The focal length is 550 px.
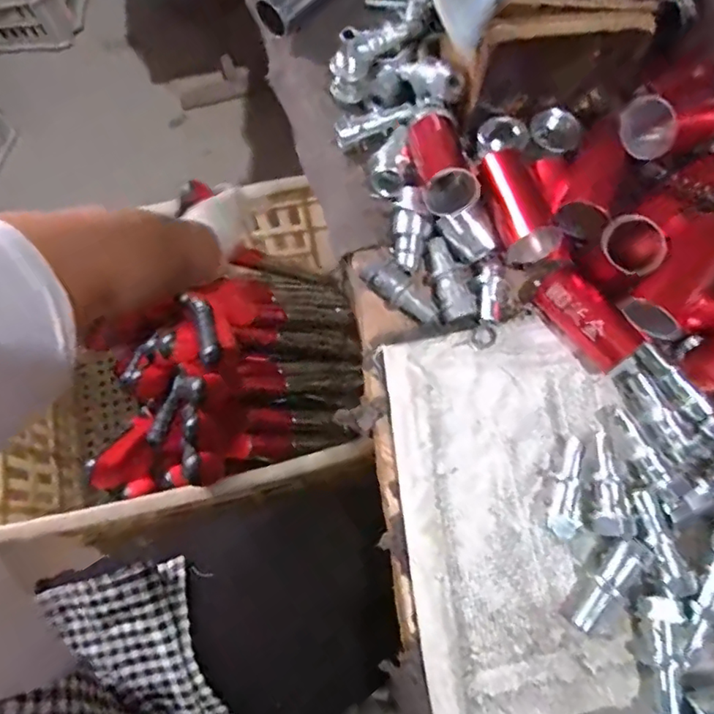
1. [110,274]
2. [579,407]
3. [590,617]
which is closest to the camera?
[590,617]

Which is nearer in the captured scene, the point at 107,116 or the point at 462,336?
the point at 462,336

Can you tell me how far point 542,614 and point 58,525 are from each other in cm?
50.6

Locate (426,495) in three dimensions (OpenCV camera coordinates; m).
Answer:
(0.036, 0.073, 0.290)

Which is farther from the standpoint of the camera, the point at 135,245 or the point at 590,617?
the point at 135,245

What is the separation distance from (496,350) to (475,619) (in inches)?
5.71

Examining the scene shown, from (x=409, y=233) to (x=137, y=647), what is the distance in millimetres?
333

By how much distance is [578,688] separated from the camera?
10.70 inches

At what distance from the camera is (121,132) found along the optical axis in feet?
4.57

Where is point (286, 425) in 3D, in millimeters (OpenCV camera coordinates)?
(-92, 89, 714)

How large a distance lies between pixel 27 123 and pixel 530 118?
1.37m

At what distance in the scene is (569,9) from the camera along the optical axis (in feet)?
0.92

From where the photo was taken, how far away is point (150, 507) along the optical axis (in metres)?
0.57

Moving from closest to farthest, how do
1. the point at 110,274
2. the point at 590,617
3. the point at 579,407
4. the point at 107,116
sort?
the point at 590,617 < the point at 579,407 < the point at 110,274 < the point at 107,116

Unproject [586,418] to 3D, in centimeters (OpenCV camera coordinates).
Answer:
(13.1, 3.5, 31.4)

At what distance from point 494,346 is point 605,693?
184 mm

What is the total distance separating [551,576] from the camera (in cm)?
28.9

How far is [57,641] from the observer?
0.804 feet

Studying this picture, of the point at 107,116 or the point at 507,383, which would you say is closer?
the point at 507,383

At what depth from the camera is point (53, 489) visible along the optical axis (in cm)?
79.4

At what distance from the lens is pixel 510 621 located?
280 millimetres

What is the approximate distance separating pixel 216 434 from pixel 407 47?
1.599 feet

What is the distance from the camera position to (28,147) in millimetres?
1336
